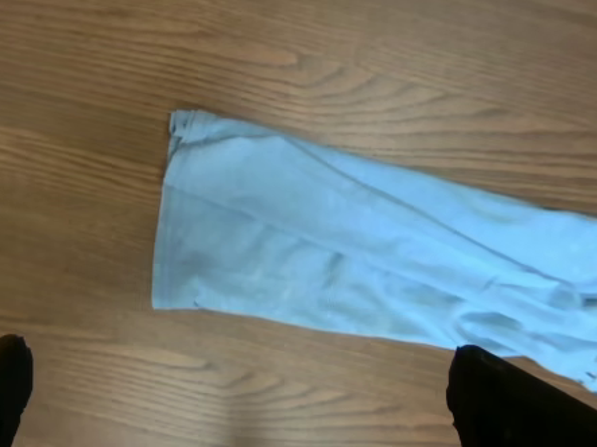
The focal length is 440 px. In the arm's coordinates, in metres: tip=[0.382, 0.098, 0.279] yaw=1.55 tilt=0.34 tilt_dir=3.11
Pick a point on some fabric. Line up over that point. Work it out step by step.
Fabric: at (317, 238)
Spot straight below the gripper: (240, 206)
Gap right in the image ≈ 0.068 m
Gap up in the image ≈ -0.027 m
Image right, in the arm's axes = (cos(yaw), sin(yaw)) = (cos(1.55), sin(1.55)) = (0.021, 1.000)
Image up, in the arm's axes = (-sin(yaw), cos(yaw)) = (-1.000, 0.021)
Move = gap right * image right + gap up * image up = 0.068 * (0.021, 1.000) + (-0.027) * (-1.000, 0.021) = (0.028, 0.067) m
Target = tip + move = (0.382, 0.098) + (0.028, 0.067) = (0.410, 0.165) m
Length of the move = sqrt(0.028^2 + 0.067^2) = 0.073 m
Lined up already (within 0.02 m)? 0.073 >= 0.02, so no
